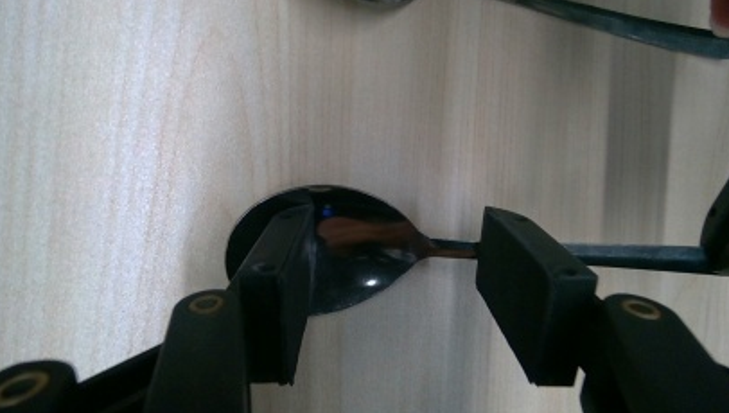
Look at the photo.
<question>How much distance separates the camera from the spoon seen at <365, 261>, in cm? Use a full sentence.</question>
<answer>Relative to the camera, the spoon seen at <365, 261> sits at a depth of 9.5 centimeters.</answer>
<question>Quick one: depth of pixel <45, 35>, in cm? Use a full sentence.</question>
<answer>Relative to the camera, pixel <45, 35> sits at a depth of 8.9 centimeters.</answer>
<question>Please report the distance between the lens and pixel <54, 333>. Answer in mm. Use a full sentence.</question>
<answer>Along the camera's viewing axis, pixel <54, 333> is 91 millimeters out.</answer>
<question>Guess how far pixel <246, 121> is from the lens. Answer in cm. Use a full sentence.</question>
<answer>Looking through the camera, pixel <246, 121> is about 10.4 centimeters away.</answer>
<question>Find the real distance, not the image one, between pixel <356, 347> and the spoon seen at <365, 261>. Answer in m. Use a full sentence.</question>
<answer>The segment joining pixel <356, 347> and the spoon seen at <365, 261> has a length of 0.035 meters.</answer>
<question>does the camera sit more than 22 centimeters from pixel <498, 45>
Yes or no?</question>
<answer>No</answer>
